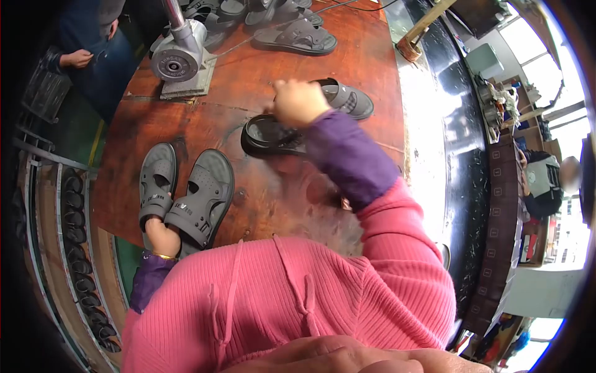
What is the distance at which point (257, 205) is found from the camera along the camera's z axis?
0.41 m

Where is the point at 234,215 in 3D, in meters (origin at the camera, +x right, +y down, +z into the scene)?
(-0.152, 0.074, 0.394)

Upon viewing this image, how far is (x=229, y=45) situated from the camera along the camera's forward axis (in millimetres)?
425

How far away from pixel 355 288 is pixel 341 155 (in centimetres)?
17.6

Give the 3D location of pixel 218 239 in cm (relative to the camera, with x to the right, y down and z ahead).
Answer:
(-18.7, 12.7, 38.0)

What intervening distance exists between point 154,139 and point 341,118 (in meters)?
0.43

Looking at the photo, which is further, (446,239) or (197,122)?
(446,239)

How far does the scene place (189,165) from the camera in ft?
1.25

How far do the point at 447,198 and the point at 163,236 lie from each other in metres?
0.90

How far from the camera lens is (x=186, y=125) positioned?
0.39 meters

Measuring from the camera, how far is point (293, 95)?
0.968ft

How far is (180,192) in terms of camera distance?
1.214 ft

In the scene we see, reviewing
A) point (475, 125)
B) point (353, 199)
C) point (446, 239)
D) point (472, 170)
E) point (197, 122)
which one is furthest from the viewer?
point (475, 125)

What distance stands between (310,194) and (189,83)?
421 mm

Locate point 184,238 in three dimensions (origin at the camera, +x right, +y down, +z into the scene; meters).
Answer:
(-0.255, 0.122, 0.339)

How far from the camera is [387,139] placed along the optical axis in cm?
50.9

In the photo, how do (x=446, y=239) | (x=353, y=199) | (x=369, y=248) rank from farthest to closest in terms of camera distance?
(x=446, y=239), (x=353, y=199), (x=369, y=248)

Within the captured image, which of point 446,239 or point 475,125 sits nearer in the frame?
point 446,239

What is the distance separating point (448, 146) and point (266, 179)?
76.6 centimetres

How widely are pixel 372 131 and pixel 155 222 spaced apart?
0.56m

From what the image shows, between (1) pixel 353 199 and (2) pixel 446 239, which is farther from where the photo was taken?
(2) pixel 446 239

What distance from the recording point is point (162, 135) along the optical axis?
0.36 m

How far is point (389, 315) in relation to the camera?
141 millimetres
